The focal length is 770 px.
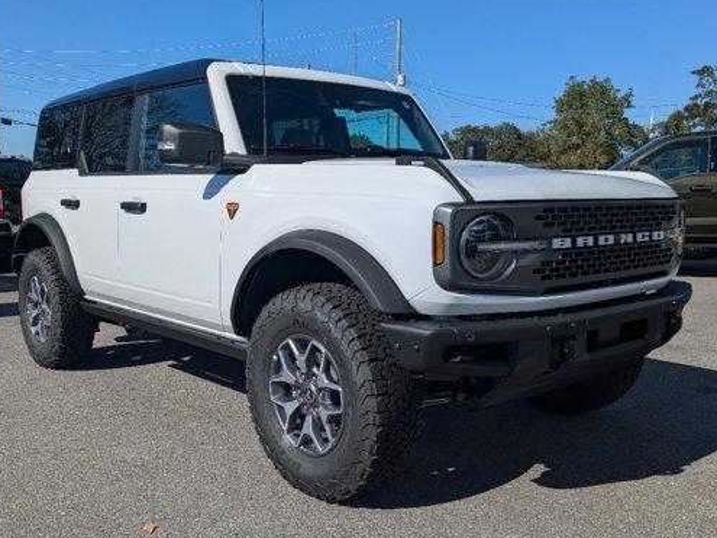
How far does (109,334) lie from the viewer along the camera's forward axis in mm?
6845

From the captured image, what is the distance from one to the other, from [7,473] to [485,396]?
2.25 m

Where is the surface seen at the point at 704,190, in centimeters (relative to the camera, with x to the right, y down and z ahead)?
(478, -108, 1069)

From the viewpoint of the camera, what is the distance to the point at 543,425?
428 centimetres

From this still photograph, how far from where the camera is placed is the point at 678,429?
13.7ft

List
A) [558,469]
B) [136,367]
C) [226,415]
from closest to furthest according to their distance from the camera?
1. [558,469]
2. [226,415]
3. [136,367]

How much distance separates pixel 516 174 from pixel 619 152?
41.2 meters

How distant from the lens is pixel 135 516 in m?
3.12

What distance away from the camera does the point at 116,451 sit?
12.7 ft

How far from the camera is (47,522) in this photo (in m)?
3.06

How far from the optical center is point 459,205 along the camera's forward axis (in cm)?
279

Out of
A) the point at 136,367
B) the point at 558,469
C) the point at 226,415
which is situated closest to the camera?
the point at 558,469

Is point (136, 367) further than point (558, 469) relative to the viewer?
Yes

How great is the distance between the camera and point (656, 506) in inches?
127

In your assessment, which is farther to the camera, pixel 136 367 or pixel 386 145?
pixel 136 367

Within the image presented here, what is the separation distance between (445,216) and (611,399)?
2.05 m

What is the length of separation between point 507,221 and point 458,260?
0.28 meters

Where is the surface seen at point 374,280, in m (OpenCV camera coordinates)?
(0.06, 0.04, 2.95)

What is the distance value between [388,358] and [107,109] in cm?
301

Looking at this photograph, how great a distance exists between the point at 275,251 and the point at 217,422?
1385mm

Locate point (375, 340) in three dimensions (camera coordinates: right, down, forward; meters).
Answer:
(0.07, 0.27, 2.97)

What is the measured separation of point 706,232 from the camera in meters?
10.7

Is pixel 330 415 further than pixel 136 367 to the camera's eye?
No
